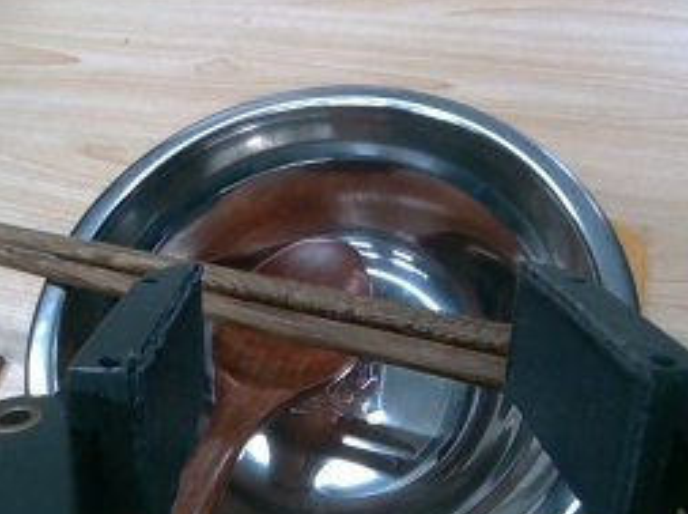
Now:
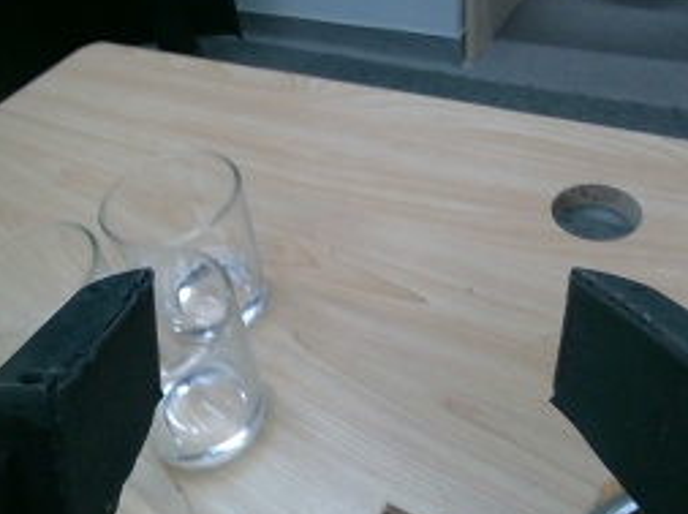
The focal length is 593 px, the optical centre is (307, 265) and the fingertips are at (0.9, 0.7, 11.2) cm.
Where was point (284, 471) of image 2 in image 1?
out of view
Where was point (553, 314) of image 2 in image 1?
[210, 44]
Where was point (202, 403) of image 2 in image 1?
out of view
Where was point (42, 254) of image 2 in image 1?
out of view
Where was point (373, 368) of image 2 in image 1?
[12, 134]
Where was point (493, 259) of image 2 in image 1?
[156, 8]
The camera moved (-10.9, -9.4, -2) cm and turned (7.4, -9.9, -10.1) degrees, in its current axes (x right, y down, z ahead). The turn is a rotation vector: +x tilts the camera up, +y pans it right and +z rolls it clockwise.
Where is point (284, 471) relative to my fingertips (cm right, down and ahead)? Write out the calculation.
Match in image 1: out of view, so can't triangulate
Estimated depth ≈ 27.5 cm
Right of the camera = (x − centre x) × depth ÷ focal length = (284 − 307) × 27.5 ÷ 593 = -1.1 cm
Down from the camera = (y − centre y) × depth ÷ focal length = (471 − 265) × 27.5 ÷ 593 = 9.6 cm
Offset = (right, down, depth) − fingertips = (-1.1, 9.6, 27.5) − (0.9, 0.7, 11.2) = (-2.0, 8.9, 16.3) cm
Would closing now pinch that exact spot? no
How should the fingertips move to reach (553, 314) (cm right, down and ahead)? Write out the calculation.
Match in image 1: (210, 44)
Lens distortion: small
Without the rotation = (210, 44) rotated by (-7.4, 9.9, 10.1) degrees = (346, 125)
Shift in x = 346 − 553 = -207 px
Pixels from centre = 346 − 307 = 39 px
Depth = (focal length × move right − pixels from centre × move ahead) ÷ shift = (593 × (-10.9) − 39 × (-2)) ÷ (-207) = (-6463.7 − (-78)) ÷ (-207) = -6385.7 ÷ (-207) = 30.8 cm
Right of the camera = (x − centre x) × depth ÷ focal length = (553 − 307) × 30.8 ÷ 593 = 12.8 cm
Down from the camera = (y − centre y) × depth ÷ focal length = (314 − 265) × 30.8 ÷ 593 = 2.5 cm
Offset = (right, down, depth) − fingertips = (12.8, 2.5, 30.8) − (0.9, 0.7, 11.2) = (11.9, 1.8, 19.6) cm
Would closing now pinch that exact spot? no
